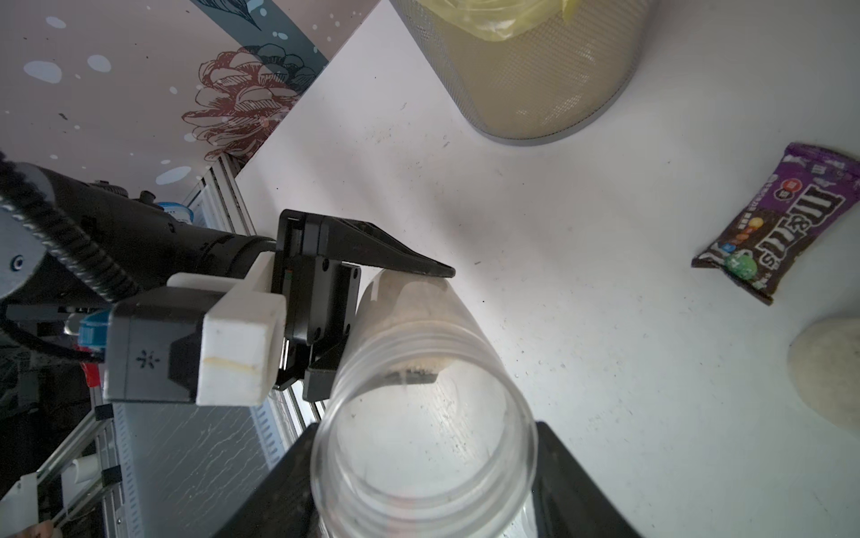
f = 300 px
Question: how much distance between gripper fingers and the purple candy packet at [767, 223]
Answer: about 32.9 centimetres

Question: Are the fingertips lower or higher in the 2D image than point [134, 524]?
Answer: higher

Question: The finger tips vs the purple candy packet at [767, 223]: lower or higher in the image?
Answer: lower

